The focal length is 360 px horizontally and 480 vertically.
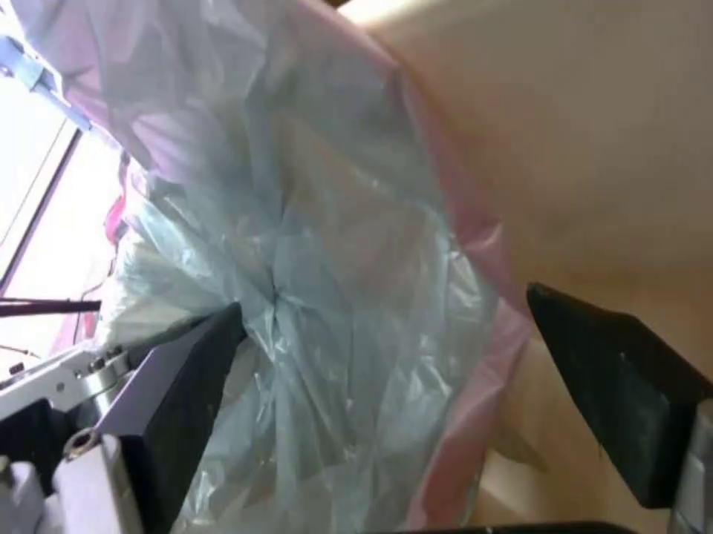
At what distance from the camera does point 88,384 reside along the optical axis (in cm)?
14.2

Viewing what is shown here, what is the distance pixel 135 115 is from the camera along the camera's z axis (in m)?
0.128
